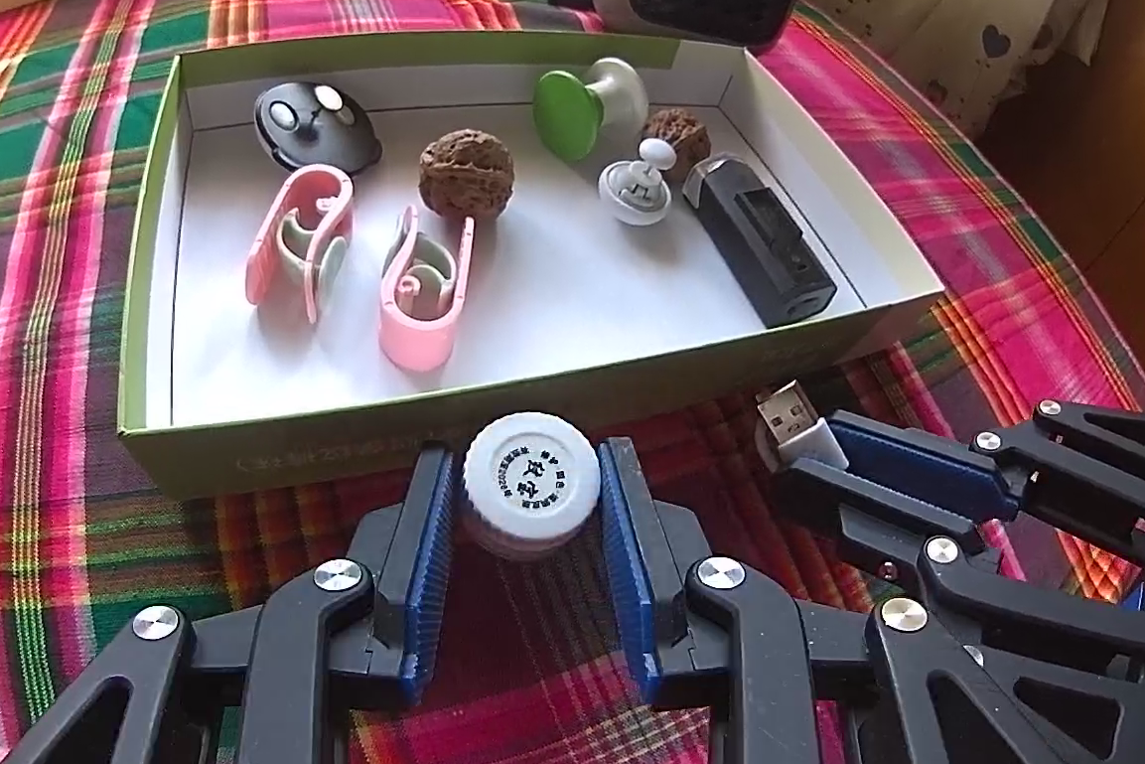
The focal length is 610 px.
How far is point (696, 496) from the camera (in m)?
0.153
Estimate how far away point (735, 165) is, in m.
0.211
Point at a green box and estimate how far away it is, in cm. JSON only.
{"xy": [326, 439], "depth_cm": 11.7}
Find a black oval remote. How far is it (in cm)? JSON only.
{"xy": [316, 121], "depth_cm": 18.7}
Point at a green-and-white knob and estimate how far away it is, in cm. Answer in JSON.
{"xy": [584, 108], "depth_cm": 20.5}
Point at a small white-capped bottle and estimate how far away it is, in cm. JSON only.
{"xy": [529, 488], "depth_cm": 11.0}
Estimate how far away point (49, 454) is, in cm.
12.1
